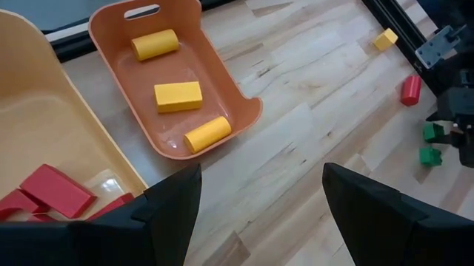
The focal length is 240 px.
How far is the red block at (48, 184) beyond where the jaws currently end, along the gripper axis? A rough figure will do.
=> 117 millimetres
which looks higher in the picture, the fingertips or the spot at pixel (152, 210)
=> the fingertips
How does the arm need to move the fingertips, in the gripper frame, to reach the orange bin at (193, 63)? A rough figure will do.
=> 81 millimetres left; 33 millimetres up; 289 millimetres forward
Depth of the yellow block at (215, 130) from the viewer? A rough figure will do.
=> 324 millimetres
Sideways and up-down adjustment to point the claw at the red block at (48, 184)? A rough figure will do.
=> 209 millimetres left; 77 millimetres down
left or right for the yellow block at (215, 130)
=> left
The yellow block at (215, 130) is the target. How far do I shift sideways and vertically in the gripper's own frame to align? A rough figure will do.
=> 43 millimetres left; 49 millimetres down
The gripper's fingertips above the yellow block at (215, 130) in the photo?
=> no
